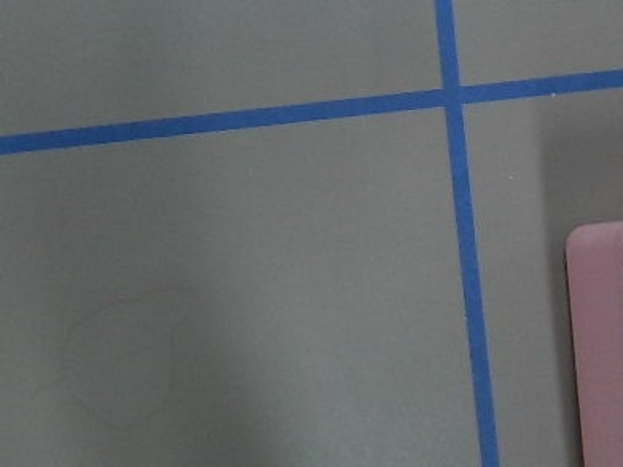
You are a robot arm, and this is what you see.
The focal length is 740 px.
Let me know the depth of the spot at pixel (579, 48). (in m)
about 0.408m
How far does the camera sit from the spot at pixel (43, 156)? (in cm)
about 41.1cm
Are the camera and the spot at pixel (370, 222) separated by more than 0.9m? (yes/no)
no
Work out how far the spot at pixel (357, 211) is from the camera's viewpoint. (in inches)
about 16.2in
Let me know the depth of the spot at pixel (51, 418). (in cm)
about 41.7cm
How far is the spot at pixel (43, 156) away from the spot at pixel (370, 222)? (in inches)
about 7.3in
